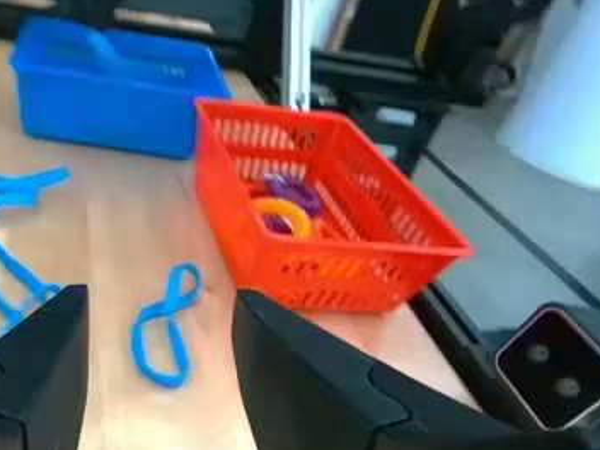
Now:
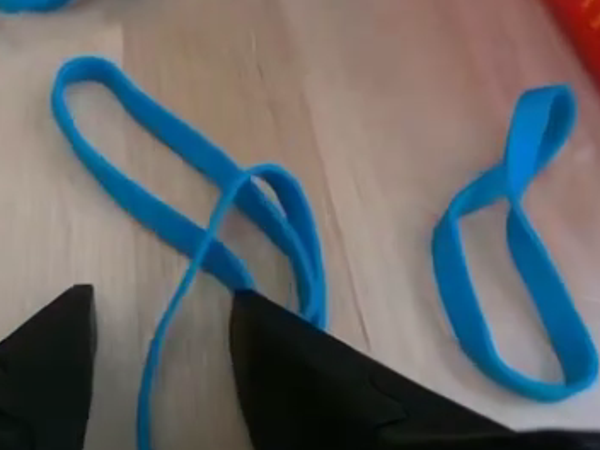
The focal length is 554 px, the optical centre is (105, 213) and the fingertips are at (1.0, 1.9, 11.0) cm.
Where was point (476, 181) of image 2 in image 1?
[152, 304]
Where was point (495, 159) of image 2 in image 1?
[165, 301]
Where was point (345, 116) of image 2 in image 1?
[106, 277]
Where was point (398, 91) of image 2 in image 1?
[128, 271]
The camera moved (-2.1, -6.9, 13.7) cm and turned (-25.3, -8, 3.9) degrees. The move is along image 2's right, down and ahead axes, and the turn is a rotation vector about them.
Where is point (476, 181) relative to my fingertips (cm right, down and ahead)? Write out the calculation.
Same point in image 1: (152, 304)
Lens distortion: small
Without the rotation = (152, 304) rotated by (25.3, 8, -3.9) degrees = (233, 47)
Shift in x = 233 − 476 = -243 px
Pixels from centre = 233 − 105 = 128 px
Depth = (focal length × move right − pixels from centre × move ahead) / shift = (554 × (-2.1) − 128 × 13.7) / (-243) = (-1163.4 − 1753.6) / (-243) = -2917 / (-243) = 12.0 cm
Right of the camera = (x − centre x) × depth / focal length = (476 − 105) × 12.0 / 554 = 8.0 cm
Down from the camera = (y − centre y) × depth / focal length = (181 − 213) × 12.0 / 554 = -0.7 cm
Offset = (right, down, depth) − fingertips = (8.0, -0.7, 12.0) − (1.0, 1.9, 11.0) = (7.0, -2.6, 1.0) cm
Between the fingers? no
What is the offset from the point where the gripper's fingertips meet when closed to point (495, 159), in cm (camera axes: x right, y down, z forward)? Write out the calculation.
Same point in image 1: (165, 301)
Lens distortion: small
Without the rotation = (165, 301) rotated by (25.3, 8, -3.9) degrees = (247, 43)
Shift in x = 247 − 495 = -248 px
Pixels from centre = 247 − 105 = 142 px
Depth = (focal length × move right − pixels from centre × move ahead) / shift = (554 × (-2.1) − 142 × 13.7) / (-248) = (-1163.4 − 1945.4) / (-248) = -3108.8 / (-248) = 12.5 cm
Right of the camera = (x − centre x) × depth / focal length = (495 − 105) × 12.5 / 554 = 8.8 cm
Down from the camera = (y − centre y) × depth / focal length = (159 − 213) × 12.5 / 554 = -1.2 cm
Offset = (right, down, depth) − fingertips = (8.8, -1.2, 12.5) − (1.0, 1.9, 11.0) = (7.8, -3.1, 1.5) cm
Between the fingers? no
